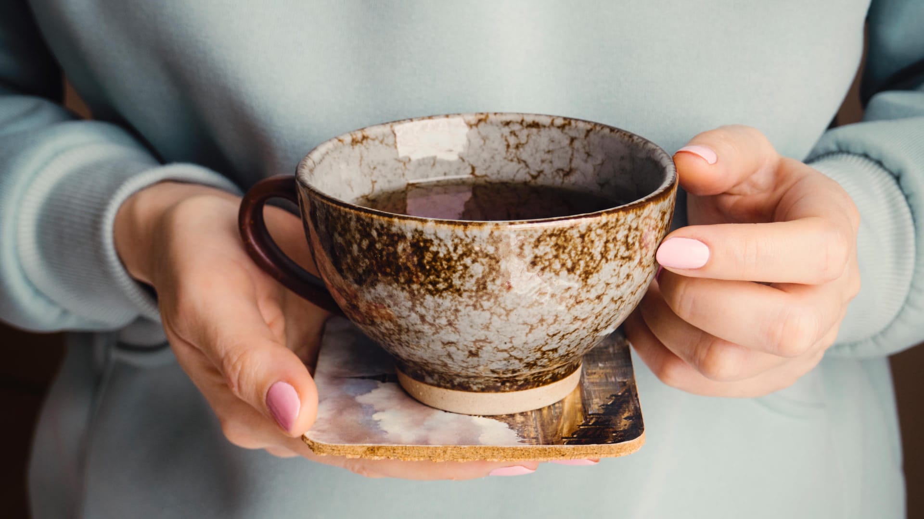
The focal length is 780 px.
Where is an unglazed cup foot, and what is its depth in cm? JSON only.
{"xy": [490, 399], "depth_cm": 25.1}
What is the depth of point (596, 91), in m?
0.345
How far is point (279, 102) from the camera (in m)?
0.343
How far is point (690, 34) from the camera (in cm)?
33.5
